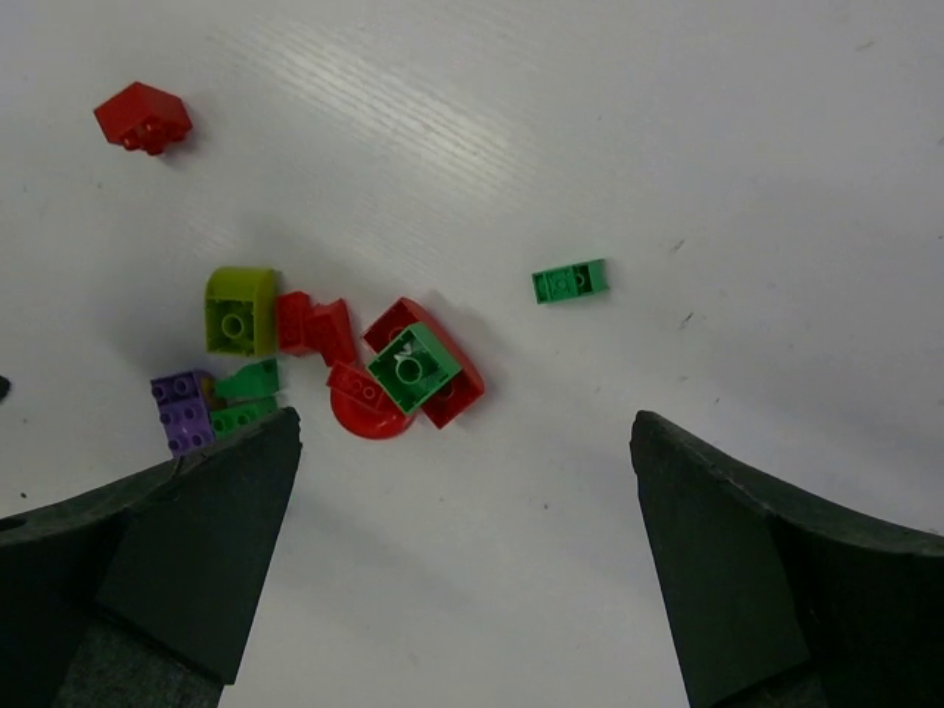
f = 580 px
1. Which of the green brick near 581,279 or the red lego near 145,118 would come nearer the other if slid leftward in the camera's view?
the green brick
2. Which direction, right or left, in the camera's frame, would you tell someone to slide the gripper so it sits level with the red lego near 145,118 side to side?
left
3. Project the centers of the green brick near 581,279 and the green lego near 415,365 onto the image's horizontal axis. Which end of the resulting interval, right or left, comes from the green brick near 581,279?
right
